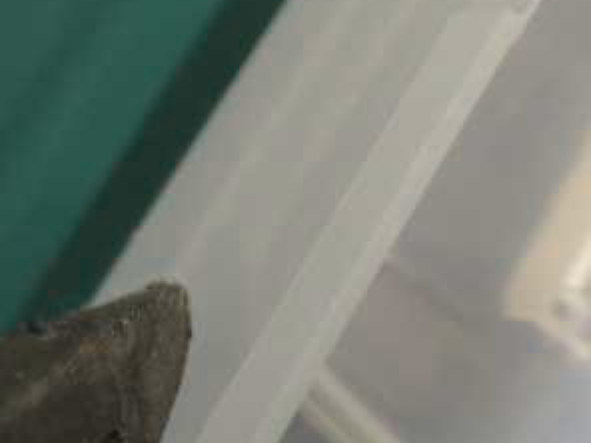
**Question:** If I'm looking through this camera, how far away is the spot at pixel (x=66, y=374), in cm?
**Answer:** 12.8 cm or so.

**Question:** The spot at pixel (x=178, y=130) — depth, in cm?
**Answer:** The spot at pixel (x=178, y=130) sits about 27.0 cm away.

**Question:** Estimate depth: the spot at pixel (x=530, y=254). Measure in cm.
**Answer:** 30.4 cm from the camera.

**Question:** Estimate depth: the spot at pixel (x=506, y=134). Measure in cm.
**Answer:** The depth is 29.5 cm.

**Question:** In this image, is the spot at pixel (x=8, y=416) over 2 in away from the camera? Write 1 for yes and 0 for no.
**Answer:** 1

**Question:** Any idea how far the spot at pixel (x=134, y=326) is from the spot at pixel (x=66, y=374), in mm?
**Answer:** 21 mm or so.

